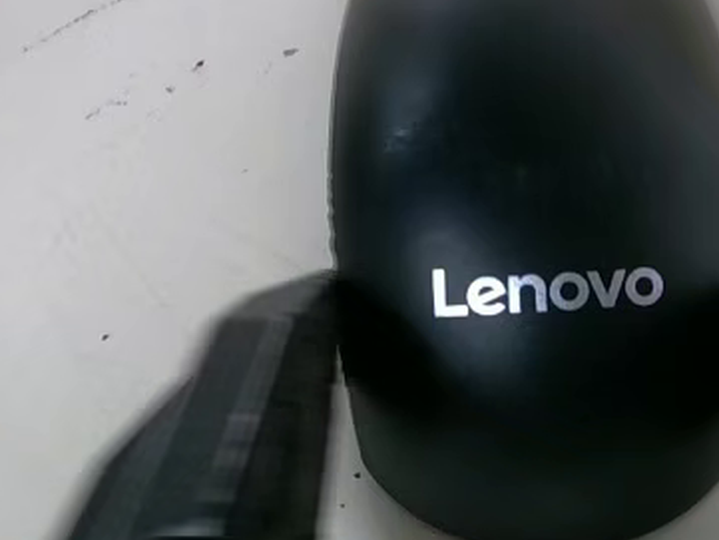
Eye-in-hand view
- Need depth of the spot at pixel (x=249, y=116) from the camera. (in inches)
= 5.6
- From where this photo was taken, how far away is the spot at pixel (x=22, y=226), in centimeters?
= 14.2
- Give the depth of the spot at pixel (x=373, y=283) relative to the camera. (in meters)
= 0.099
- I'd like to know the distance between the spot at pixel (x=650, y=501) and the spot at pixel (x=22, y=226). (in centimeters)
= 11.0
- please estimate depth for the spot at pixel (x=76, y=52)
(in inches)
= 6.3
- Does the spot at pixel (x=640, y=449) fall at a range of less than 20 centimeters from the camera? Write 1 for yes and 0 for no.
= 1
